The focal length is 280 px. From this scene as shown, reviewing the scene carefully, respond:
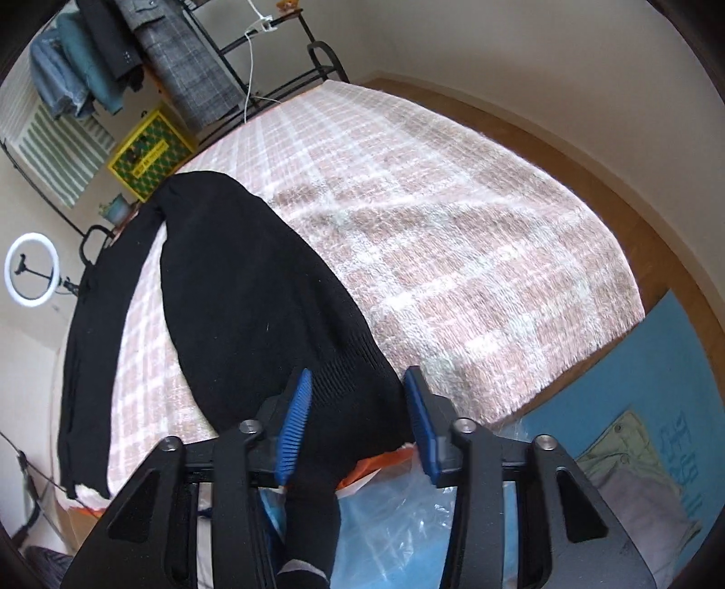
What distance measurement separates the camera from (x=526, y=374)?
100mm

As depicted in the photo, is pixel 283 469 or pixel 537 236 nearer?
pixel 283 469

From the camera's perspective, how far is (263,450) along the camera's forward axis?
2.60 inches

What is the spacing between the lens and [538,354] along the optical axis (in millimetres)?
102

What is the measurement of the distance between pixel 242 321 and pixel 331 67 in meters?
1.18

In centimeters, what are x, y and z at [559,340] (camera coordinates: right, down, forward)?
(8.9, 1.8, 10.0)

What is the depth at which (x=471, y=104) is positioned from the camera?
773 mm

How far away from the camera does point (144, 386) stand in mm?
184

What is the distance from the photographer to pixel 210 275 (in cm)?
19.4

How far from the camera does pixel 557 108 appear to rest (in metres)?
0.45

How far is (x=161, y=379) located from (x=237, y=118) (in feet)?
3.84

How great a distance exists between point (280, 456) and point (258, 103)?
4.076ft

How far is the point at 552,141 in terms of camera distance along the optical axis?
539 millimetres

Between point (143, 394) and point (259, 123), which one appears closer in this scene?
point (143, 394)

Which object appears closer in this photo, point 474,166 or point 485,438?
point 485,438

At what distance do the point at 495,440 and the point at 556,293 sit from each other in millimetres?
84

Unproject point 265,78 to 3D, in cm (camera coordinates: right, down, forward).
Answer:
(-47.3, -112.4, 102.2)
